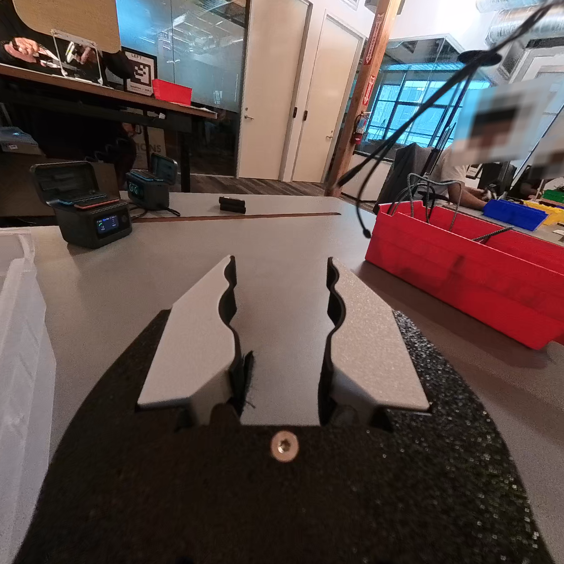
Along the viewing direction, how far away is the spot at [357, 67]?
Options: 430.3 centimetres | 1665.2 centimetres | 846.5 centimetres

430.3 centimetres

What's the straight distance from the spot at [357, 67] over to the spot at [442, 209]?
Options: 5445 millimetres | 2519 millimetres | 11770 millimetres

5445 millimetres

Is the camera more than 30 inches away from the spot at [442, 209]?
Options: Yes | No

No

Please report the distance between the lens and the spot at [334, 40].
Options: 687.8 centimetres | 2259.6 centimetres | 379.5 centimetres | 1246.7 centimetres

379.5 centimetres

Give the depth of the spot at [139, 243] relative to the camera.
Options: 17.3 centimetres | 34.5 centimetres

34.5 centimetres

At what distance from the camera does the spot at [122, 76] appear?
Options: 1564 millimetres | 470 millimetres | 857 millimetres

1564 millimetres

